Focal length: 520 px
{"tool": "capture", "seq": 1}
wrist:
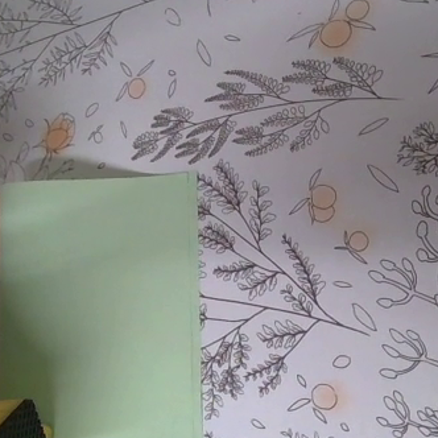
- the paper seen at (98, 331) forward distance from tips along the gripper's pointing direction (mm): 112
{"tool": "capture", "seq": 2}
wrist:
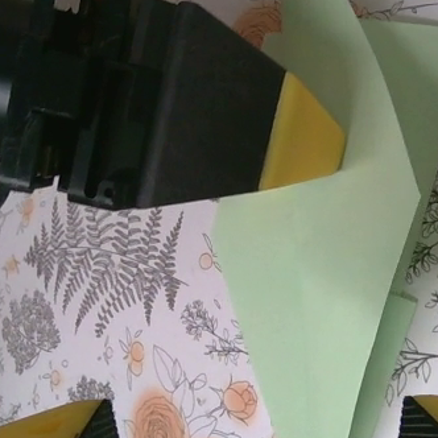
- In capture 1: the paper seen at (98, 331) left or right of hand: left
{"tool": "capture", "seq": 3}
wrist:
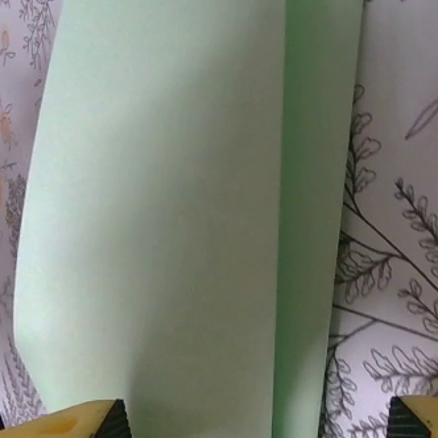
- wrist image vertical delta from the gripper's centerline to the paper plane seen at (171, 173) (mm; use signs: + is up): 45
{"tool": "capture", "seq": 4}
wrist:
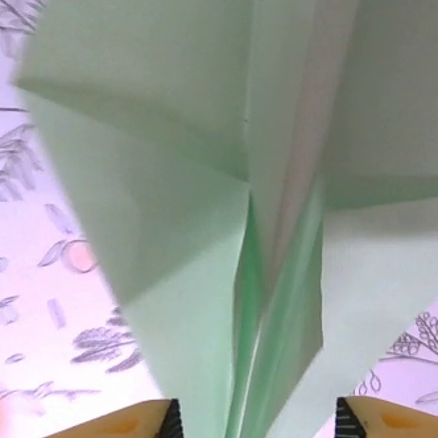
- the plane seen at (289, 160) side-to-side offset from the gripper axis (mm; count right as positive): 8
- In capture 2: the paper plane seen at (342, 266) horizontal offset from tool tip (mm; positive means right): 32
